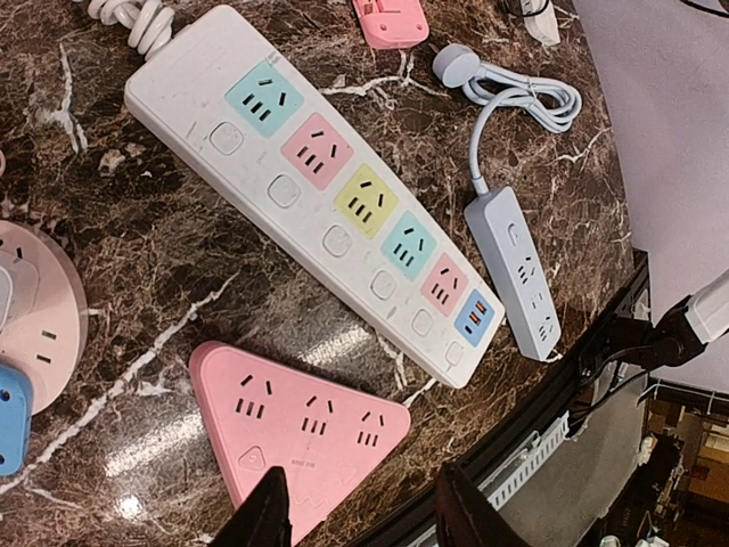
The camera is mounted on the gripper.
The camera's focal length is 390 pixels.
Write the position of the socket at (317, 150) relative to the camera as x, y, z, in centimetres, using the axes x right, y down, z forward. [-2.1, -6.8, 20.9]
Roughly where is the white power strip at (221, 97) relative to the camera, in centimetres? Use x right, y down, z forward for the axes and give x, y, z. [-6.8, -9.1, 17.9]
